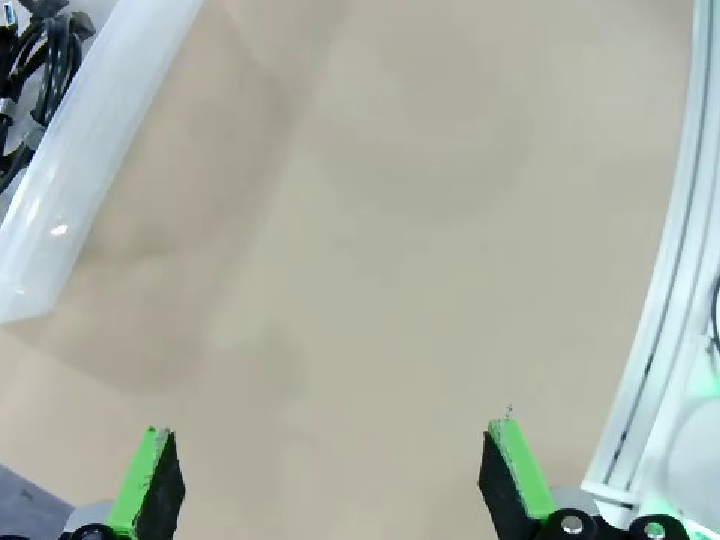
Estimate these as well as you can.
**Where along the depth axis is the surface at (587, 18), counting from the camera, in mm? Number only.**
377

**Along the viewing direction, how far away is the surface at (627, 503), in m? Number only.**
0.484

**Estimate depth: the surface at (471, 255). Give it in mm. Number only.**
355

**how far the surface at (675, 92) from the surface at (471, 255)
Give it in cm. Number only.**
22.8

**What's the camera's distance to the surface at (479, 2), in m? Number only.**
0.375

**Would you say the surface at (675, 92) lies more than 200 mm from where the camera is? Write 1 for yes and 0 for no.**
1

